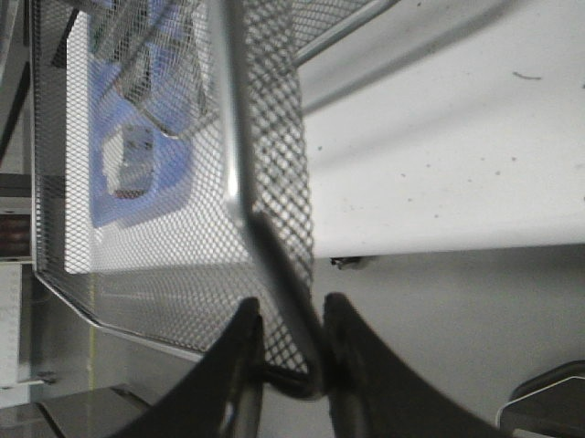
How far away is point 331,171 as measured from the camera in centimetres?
24.9

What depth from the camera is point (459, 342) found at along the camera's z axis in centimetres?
103.6

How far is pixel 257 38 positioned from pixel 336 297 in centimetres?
6.3

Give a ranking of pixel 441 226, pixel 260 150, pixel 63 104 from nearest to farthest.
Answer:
pixel 260 150 → pixel 441 226 → pixel 63 104

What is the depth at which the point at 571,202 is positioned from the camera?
15.5 cm

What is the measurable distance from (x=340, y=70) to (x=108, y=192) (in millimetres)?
168

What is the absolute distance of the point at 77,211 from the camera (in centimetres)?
30.7

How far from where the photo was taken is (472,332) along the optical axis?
3.312ft

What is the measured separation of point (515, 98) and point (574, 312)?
2.689 ft

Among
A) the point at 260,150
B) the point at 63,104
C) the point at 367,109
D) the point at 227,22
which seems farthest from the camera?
the point at 63,104

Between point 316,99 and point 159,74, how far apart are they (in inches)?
3.58

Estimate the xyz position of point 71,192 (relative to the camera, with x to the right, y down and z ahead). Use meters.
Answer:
(-0.147, -0.010, 0.306)

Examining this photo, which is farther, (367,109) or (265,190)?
(367,109)

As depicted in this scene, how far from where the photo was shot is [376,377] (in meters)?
0.075

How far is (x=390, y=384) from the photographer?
2.87 inches

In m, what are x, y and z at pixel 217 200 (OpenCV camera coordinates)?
(-0.034, -0.004, 0.209)

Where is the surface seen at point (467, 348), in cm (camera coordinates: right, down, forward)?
(40.0, 31.5, 102.0)

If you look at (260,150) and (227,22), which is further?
(260,150)

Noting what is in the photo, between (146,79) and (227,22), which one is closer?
(227,22)

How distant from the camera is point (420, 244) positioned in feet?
0.678

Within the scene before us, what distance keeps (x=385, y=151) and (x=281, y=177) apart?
13.2cm

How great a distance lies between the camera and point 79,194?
0.307 m

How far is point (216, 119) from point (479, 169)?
0.409 ft
